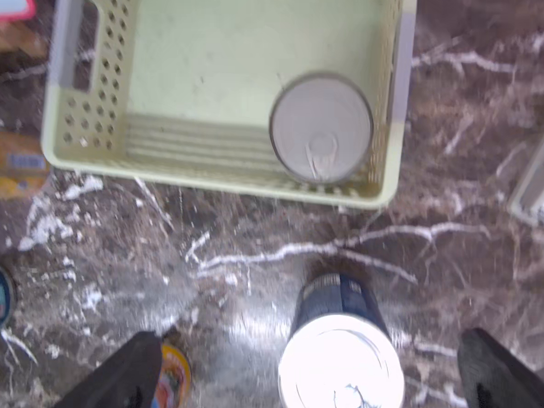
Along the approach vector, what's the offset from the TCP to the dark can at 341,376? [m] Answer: 0.071 m
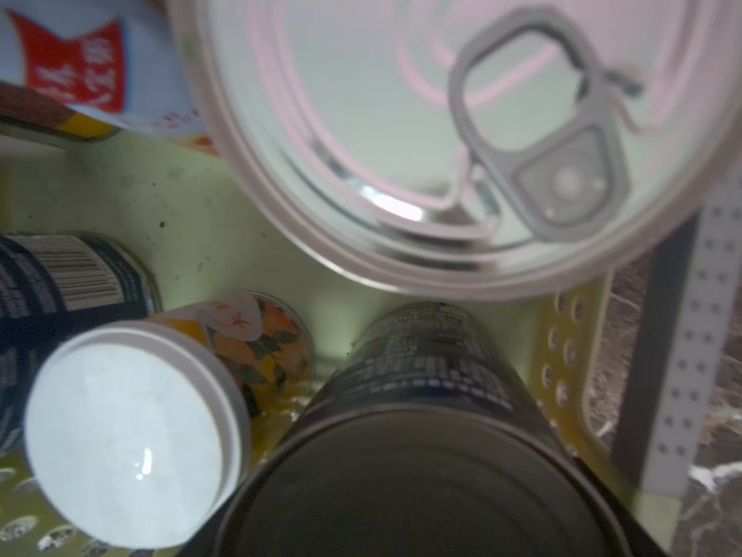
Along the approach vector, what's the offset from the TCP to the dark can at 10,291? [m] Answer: 0.039 m
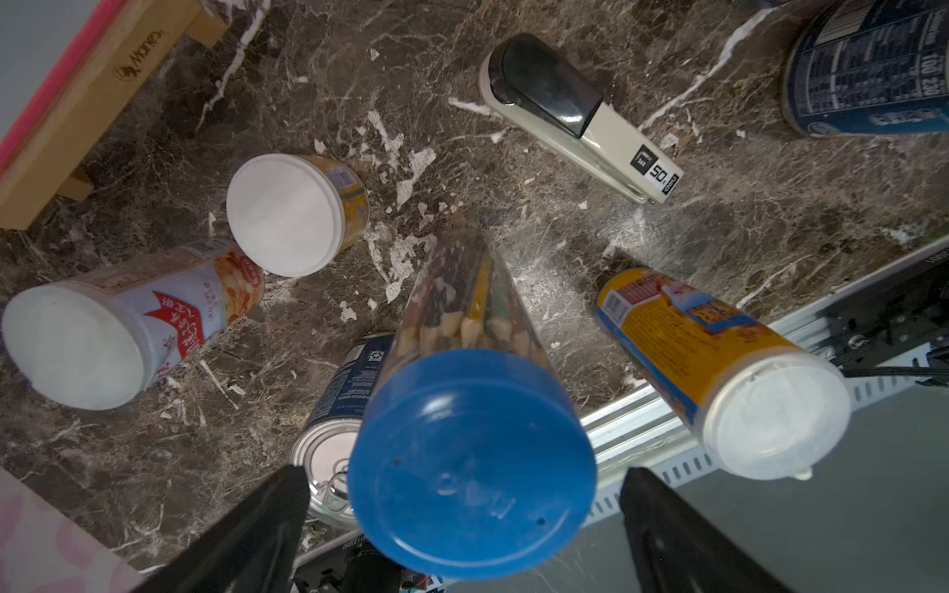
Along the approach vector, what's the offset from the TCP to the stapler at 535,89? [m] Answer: 0.159 m
